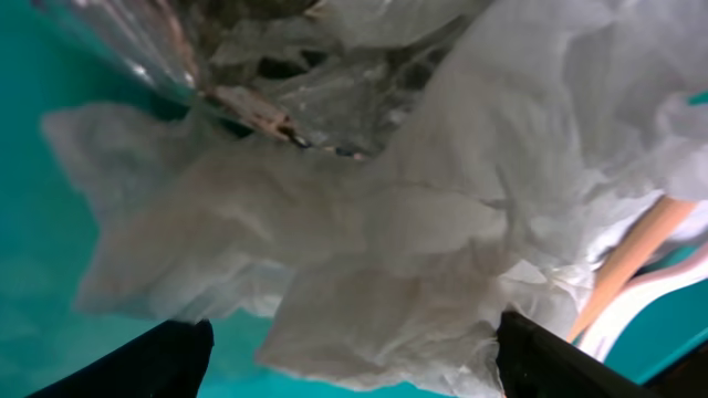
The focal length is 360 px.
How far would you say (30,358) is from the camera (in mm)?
100

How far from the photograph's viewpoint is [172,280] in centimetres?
7.4

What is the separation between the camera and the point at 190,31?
6.7 cm

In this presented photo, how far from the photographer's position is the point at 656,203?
10.0cm

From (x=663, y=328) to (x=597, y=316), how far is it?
28 millimetres

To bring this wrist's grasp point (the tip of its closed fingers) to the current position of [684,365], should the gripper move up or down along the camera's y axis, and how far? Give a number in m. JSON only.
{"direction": "down", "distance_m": 0.035}

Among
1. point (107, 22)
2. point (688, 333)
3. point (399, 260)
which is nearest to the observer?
point (107, 22)

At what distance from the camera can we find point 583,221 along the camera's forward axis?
0.09m

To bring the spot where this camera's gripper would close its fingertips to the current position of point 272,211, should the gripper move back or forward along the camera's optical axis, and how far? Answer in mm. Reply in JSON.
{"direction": "back", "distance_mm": 17}

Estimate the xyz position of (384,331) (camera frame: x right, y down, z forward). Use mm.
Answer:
(7, 30, 81)

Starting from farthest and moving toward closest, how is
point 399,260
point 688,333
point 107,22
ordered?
point 688,333 > point 399,260 > point 107,22

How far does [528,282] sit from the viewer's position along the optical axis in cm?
9.5

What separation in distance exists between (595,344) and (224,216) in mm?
128

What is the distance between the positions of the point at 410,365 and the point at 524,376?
1.01 inches

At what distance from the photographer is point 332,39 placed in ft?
0.23

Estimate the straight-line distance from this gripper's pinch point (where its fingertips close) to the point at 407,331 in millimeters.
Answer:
19

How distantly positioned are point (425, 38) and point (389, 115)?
0.055ft

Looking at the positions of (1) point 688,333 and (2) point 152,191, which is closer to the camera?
(2) point 152,191

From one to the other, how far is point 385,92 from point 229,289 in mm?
55

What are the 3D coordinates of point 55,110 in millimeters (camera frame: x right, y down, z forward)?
(-61, -18, 72)

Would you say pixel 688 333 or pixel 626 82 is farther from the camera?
pixel 688 333

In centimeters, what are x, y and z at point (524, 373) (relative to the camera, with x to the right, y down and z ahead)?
(3.8, 3.9, 8.1)

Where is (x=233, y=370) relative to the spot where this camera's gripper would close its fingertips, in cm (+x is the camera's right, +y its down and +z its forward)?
(-3.8, 2.1, 1.8)

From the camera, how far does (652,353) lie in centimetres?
12.2

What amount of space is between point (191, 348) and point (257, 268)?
0.03 m

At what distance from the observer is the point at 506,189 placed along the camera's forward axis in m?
0.08

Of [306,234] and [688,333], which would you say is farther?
[688,333]
